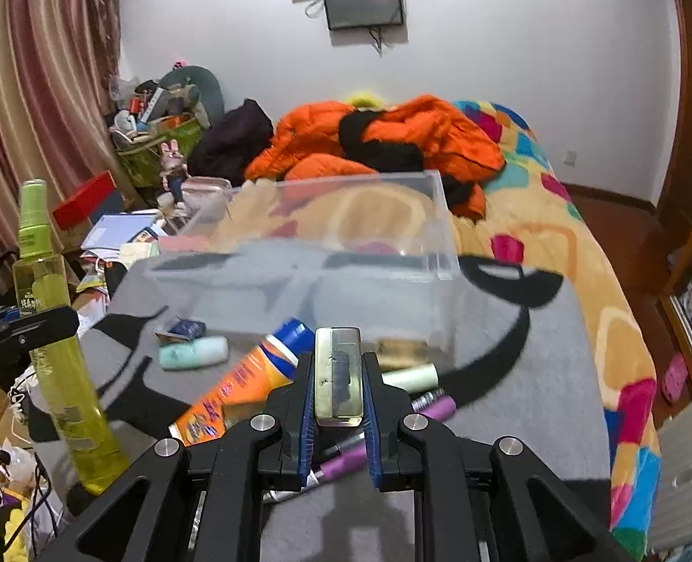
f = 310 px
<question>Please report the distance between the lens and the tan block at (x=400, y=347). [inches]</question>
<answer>8.8 inches</answer>
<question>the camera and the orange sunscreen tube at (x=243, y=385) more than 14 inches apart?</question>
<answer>Nope</answer>
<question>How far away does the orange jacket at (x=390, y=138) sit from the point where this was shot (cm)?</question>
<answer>66.5 centimetres</answer>
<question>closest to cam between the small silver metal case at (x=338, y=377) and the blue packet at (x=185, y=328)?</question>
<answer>The small silver metal case</answer>
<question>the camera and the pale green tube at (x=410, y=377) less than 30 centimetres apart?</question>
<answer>Yep</answer>
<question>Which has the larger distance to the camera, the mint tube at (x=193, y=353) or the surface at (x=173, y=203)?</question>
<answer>The surface at (x=173, y=203)</answer>
